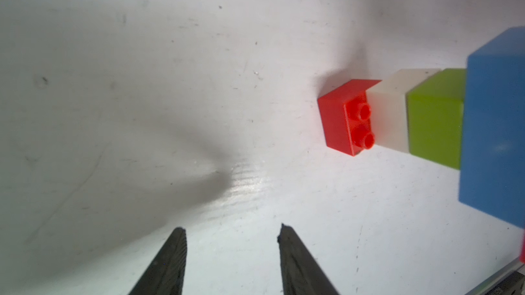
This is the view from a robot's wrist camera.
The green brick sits 8.7cm from the camera.
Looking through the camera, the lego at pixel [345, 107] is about 11.0cm away.
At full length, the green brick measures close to 3.7cm.
